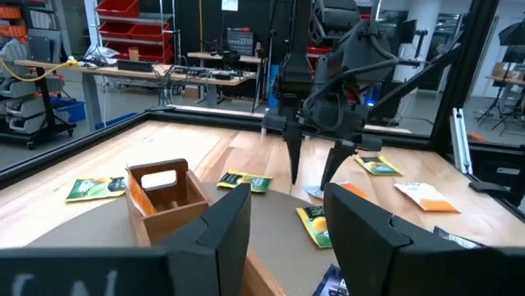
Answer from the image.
Would the test x < width / 2 evaluate to true for the wooden tray at <175, 200>?

Yes.

If the two vertical halves of the frame changed places, would the orange-and-white packet at <420, 191> be found to the right of the centre line?

No.

Which side of centre, right or left, is the only one the wooden tray at <175, 200> is present in?

Left.

